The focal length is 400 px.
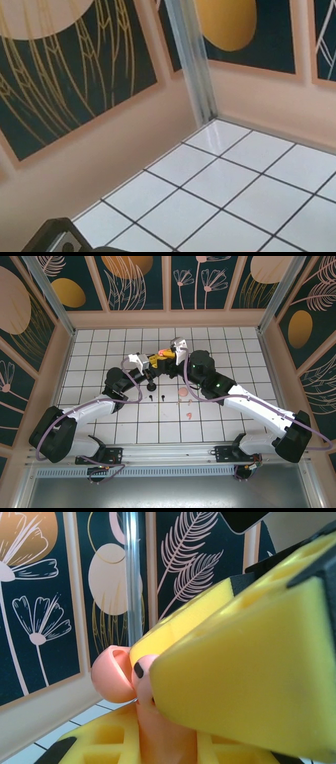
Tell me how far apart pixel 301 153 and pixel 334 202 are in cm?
13.7

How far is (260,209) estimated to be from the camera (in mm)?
585

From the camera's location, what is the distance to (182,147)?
79.2 centimetres

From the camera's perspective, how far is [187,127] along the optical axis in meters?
0.90

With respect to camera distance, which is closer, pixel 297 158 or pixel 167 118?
pixel 297 158

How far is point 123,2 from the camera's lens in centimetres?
73.8

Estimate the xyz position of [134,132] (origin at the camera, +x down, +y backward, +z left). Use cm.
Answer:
(1.5, -81.2, 6.5)

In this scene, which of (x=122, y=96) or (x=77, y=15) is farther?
(x=122, y=96)

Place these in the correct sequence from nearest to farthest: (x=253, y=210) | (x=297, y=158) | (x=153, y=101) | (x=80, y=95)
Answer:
(x=253, y=210), (x=297, y=158), (x=80, y=95), (x=153, y=101)

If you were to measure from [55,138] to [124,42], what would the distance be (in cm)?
21.6

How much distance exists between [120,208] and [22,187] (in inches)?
6.77

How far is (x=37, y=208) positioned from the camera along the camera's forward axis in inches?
27.99

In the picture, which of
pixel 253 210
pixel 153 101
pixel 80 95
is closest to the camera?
pixel 253 210

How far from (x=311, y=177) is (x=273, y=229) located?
12.3cm

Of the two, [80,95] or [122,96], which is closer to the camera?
[80,95]

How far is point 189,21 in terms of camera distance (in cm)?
80.7

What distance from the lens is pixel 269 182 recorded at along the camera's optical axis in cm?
63.2

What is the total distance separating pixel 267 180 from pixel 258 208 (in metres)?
0.07

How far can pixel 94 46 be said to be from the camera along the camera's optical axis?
0.72 m

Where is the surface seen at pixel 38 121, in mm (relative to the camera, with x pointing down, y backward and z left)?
(-7, -685, 216)

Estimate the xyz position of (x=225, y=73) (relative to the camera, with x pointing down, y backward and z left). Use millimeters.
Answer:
(-105, -822, -119)

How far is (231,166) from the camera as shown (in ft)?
2.29

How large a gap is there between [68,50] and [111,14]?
0.10 metres
